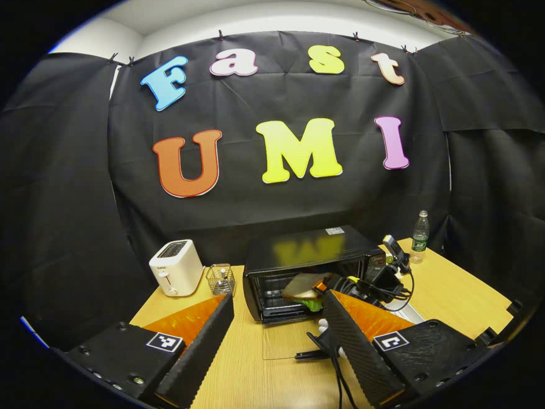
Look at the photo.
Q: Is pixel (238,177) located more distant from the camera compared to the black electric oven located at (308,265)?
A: Yes.
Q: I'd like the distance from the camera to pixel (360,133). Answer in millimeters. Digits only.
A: 782
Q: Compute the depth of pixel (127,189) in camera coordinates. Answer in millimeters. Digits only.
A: 727
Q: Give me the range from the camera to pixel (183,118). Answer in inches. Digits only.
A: 28.3
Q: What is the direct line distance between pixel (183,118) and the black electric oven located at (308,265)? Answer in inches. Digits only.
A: 31.5
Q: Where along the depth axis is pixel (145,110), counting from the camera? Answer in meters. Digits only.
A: 0.675
